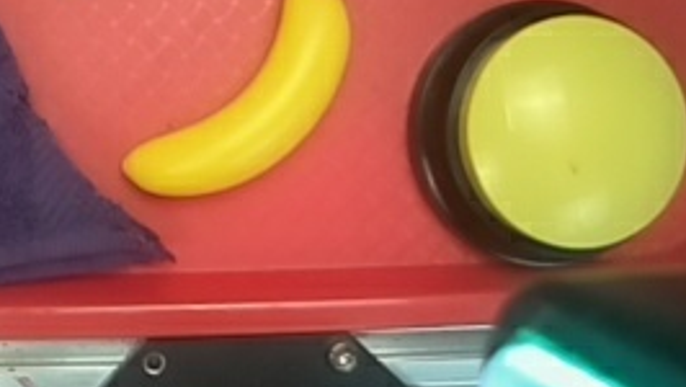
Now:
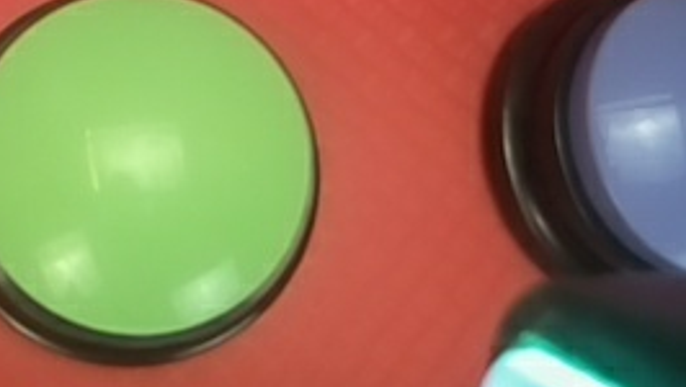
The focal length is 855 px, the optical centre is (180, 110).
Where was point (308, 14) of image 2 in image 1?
out of view
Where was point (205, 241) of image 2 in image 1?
out of view
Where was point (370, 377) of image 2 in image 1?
out of view
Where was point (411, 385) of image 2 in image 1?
out of view
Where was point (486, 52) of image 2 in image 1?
out of view
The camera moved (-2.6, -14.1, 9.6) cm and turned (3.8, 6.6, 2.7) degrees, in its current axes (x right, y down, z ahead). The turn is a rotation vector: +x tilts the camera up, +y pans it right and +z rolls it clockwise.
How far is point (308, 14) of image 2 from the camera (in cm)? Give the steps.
In image 1: out of view, so can't triangulate
Depth by eye ≈ 21.6 cm
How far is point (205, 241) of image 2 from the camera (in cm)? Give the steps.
In image 1: out of view, so can't triangulate
Depth by eye ≈ 17.0 cm
